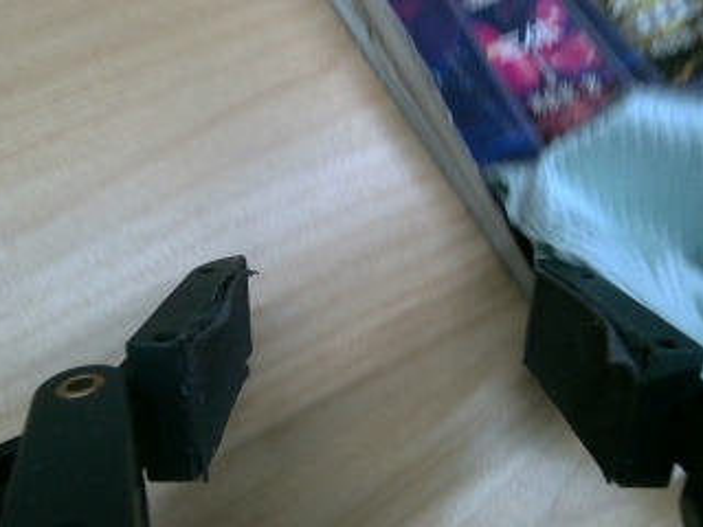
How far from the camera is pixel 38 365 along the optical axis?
10.1 centimetres

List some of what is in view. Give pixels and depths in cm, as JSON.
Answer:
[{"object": "cloth", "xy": [646, 207], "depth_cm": 9.4}]

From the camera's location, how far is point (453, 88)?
131mm

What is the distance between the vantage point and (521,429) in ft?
0.370

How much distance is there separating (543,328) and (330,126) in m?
0.076

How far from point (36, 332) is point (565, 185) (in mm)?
116

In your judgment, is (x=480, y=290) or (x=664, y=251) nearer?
(x=664, y=251)

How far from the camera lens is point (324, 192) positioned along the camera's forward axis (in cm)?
12.3

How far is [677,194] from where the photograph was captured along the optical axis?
3.64 inches

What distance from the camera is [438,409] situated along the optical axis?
11.1cm

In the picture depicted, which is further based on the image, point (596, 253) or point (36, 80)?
point (36, 80)

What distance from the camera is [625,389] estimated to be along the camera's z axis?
6.8cm

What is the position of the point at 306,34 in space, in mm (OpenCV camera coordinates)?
(-13, -66, 137)

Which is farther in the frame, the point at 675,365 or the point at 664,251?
the point at 664,251

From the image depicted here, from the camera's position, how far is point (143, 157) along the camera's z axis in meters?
0.118

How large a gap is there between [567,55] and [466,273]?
74mm

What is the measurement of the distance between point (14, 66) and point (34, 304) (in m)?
0.064

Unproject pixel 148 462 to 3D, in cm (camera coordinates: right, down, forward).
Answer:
(-2.9, 2.9, 6.7)
